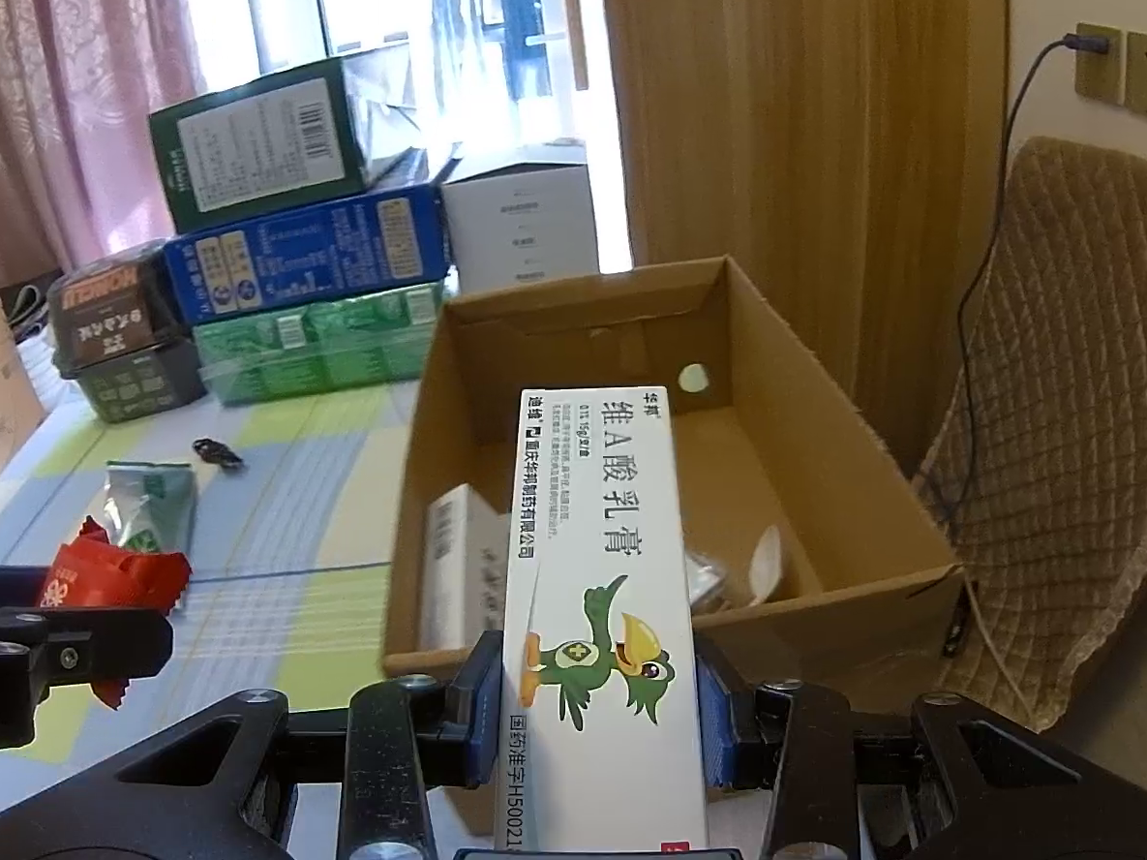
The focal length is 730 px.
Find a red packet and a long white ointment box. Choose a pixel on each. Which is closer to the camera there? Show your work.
Red packet: at (105, 579), depth ≈ 16.5 cm
Long white ointment box: at (599, 544), depth ≈ 14.4 cm
Compare the depths: 14.4 < 16.5
Closer: long white ointment box
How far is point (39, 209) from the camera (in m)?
1.317
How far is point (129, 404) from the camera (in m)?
0.678
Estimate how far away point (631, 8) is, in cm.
65.0
